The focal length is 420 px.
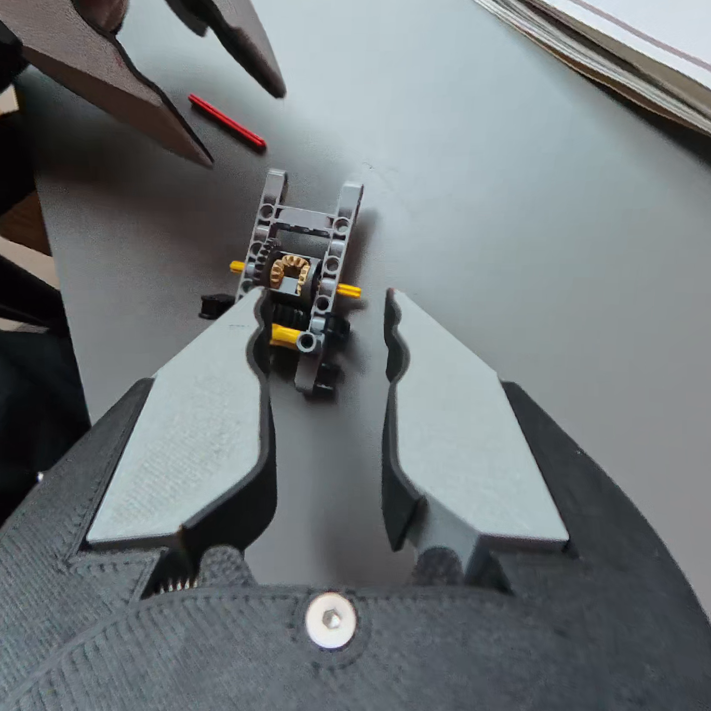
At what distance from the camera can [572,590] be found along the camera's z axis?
6.1 centimetres

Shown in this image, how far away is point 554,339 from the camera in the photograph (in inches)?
5.83

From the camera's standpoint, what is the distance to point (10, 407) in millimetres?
222

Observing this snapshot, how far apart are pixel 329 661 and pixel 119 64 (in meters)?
0.169

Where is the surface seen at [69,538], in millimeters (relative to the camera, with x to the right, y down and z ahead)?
(-43, 27, 61)

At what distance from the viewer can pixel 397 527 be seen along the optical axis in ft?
0.256

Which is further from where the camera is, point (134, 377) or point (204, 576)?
point (134, 377)

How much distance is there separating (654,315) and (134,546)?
156mm

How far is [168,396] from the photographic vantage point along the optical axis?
0.285 feet

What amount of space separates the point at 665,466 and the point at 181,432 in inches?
5.41

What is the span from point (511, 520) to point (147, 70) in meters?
0.300

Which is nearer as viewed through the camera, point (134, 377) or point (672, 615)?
point (672, 615)

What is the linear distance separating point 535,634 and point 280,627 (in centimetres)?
3.0

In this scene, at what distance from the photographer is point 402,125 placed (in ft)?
0.588

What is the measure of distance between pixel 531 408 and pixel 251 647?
0.067 meters

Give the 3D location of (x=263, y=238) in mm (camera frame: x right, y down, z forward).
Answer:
(-40, -50, 171)

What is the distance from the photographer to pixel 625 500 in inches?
2.85

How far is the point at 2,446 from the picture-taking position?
210 millimetres

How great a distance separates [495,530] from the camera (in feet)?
0.220

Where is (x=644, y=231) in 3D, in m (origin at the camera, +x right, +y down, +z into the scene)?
(0.096, -0.042, 0.145)
